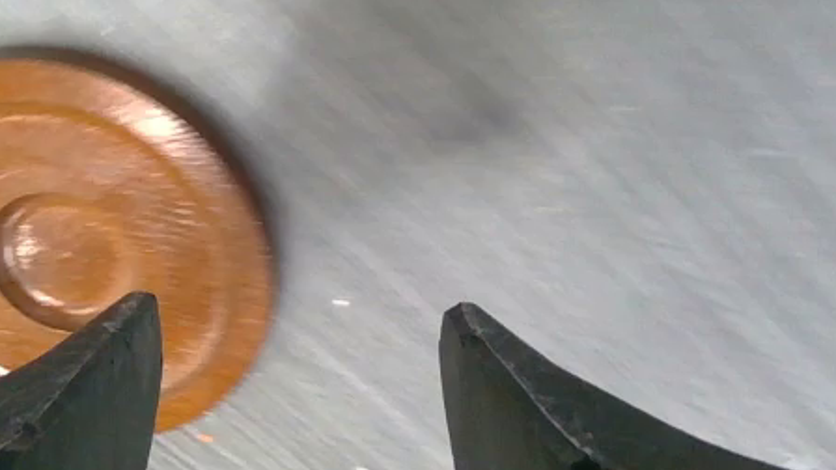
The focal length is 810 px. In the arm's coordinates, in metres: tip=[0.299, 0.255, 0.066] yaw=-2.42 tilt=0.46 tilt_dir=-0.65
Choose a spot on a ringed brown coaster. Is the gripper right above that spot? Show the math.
Ringed brown coaster: at (53, 196)
Spot straight below the gripper: (322, 204)
Error right in the image ≈ -0.065 m
Error up in the image ≈ 0.001 m
Image right, in the arm's axes = (cos(yaw), sin(yaw)) = (cos(-2.42), sin(-2.42)) = (-0.751, -0.661)
Image up, in the arm's axes = (-sin(yaw), cos(yaw)) = (0.661, -0.751)
Move = error right × image right + error up × image up = -0.065 × (-0.751, -0.661) + 0.001 × (0.661, -0.751) = (0.049, 0.042) m
New position = tip + move = (0.299, 0.255) + (0.049, 0.042) = (0.348, 0.297) m
Distance to move = √(0.049² + 0.042²) = 0.065 m
Lined up (within 0.02 m)? 0.065 ≥ 0.02, so no
